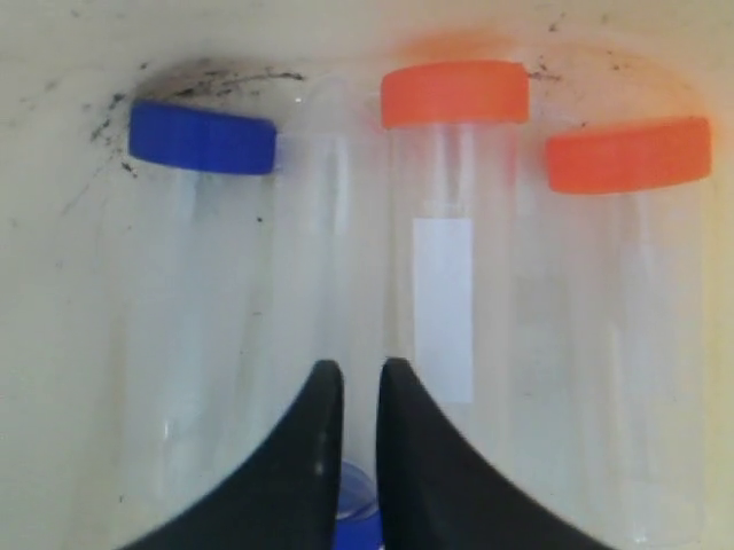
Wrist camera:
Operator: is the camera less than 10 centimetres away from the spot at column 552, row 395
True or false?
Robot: false
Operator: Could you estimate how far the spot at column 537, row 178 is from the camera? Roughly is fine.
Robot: roughly 15 centimetres
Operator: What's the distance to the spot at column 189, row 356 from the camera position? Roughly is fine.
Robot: roughly 17 centimetres
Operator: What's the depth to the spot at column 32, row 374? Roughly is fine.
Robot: roughly 17 centimetres
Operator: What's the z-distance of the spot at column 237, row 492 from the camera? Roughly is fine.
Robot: roughly 7 centimetres
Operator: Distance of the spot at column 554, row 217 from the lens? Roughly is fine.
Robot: roughly 15 centimetres
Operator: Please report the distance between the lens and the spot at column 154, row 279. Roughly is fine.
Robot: roughly 16 centimetres
